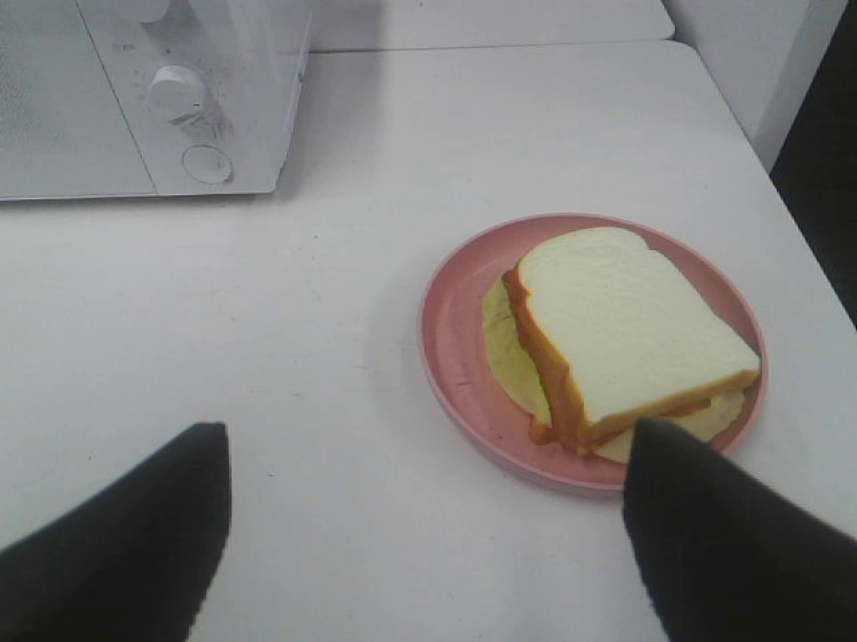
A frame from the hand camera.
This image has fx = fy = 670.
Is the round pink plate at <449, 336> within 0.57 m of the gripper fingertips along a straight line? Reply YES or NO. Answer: YES
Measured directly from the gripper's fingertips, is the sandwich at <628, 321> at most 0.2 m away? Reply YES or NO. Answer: NO
